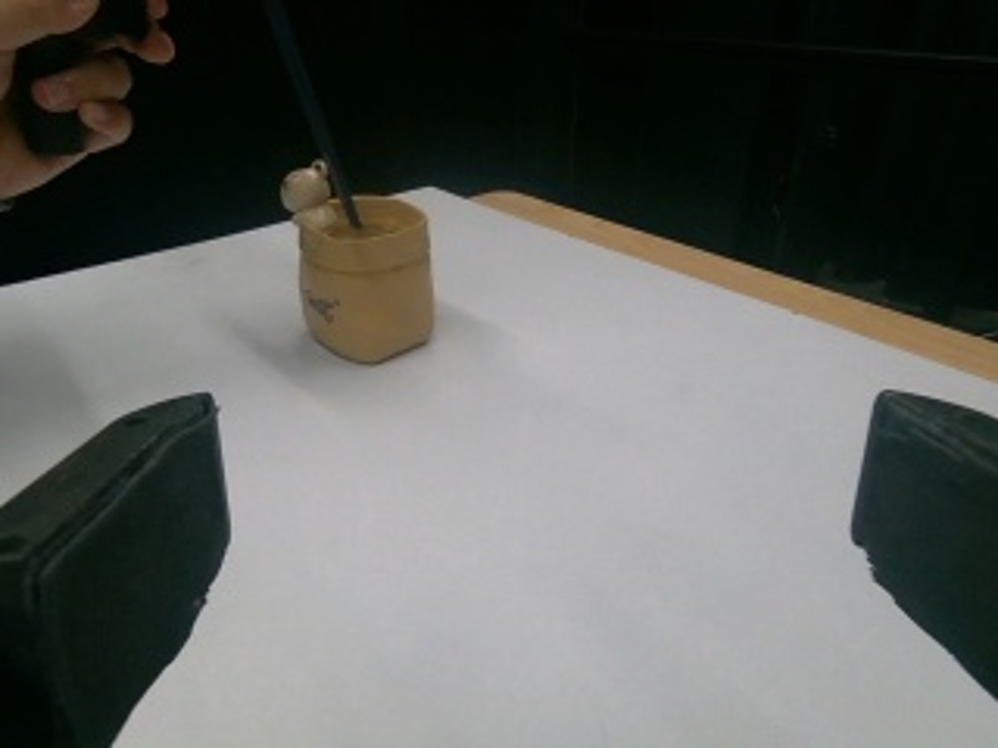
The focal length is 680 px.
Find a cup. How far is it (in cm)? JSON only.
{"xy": [363, 269], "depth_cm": 36.4}
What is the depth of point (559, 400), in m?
0.362
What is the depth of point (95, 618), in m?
0.063
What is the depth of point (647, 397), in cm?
36.3
